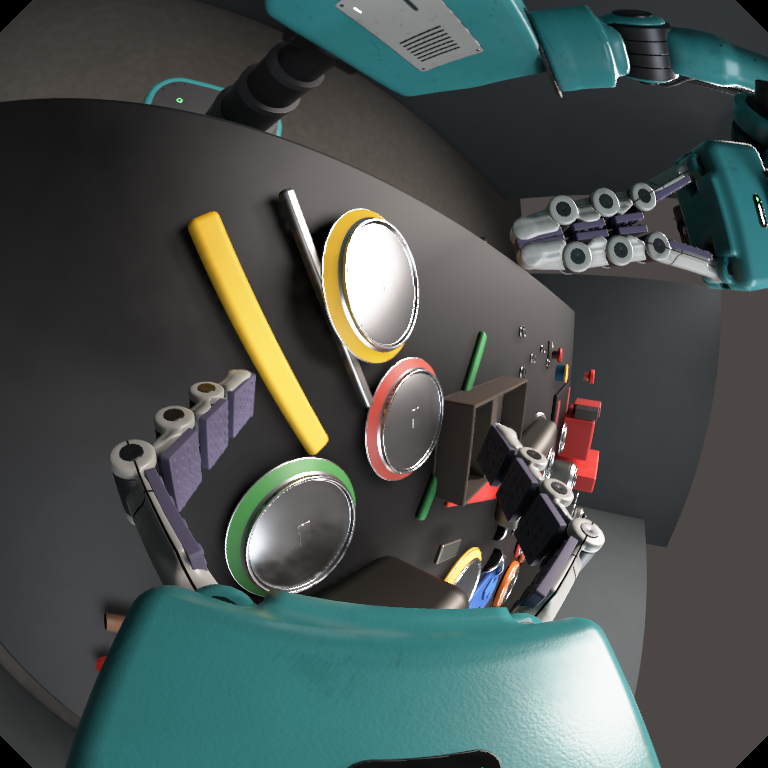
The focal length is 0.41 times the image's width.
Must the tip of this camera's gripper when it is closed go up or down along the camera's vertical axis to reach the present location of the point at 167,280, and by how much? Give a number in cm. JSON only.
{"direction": "up", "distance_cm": 8.6}

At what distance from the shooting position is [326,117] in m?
1.105

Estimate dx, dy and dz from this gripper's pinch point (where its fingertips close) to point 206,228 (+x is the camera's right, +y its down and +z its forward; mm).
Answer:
(-113, -121, 20)

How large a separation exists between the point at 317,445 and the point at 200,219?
0.207 meters

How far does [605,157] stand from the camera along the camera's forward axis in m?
1.598

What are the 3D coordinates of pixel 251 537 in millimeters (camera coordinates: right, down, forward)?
(-105, 122, 213)

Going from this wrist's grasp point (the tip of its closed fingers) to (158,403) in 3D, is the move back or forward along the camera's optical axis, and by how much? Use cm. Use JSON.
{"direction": "forward", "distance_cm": 2.4}

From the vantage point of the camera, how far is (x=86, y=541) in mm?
126

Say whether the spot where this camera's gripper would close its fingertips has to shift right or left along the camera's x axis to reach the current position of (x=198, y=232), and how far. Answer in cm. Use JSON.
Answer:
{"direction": "left", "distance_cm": 11.7}

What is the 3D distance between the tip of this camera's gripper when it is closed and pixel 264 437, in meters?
0.135

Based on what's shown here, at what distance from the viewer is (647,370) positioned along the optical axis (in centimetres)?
215.1

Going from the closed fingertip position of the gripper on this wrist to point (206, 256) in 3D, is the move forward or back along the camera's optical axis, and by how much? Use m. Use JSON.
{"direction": "forward", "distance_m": 0.026}

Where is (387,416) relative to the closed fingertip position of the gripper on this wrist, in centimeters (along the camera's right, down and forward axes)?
(0.9, 1.7, 17.9)

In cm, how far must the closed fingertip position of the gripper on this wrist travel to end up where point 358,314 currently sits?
13.4

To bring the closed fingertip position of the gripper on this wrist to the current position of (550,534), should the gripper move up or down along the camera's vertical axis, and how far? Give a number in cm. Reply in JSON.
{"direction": "down", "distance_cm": 3.4}

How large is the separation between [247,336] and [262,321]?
1.6 cm

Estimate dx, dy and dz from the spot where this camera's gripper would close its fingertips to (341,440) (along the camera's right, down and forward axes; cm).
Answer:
(-3.8, 4.0, 16.5)

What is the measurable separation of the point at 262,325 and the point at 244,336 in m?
0.016

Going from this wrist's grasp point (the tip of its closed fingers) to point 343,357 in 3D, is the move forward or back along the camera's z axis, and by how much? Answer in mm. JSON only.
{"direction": "forward", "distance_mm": 139}

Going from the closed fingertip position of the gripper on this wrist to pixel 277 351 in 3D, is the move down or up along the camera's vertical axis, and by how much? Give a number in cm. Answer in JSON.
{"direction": "up", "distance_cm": 4.2}
